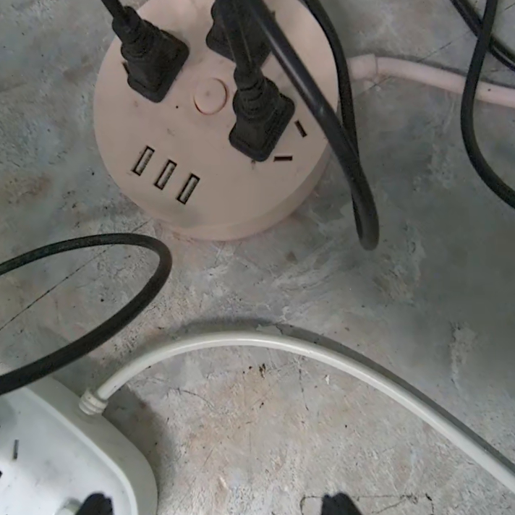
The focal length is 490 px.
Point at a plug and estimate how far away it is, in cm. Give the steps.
Location: (154, 53)
Endpoints: (127, 77), (159, 28)
Span in the image = sqrt((159 - 127)^2 + (77 - 28)^2) = 59 px
Physical span ≈ 2.3 cm
Distance from the camera = focal length * physical span / span in the image = 490 * 2.3 / 59 = 19.1 cm
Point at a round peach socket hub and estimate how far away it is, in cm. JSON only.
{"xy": [173, 162], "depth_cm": 21.1}
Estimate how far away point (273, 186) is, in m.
0.20
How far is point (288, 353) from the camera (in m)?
0.22
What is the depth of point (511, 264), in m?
0.21
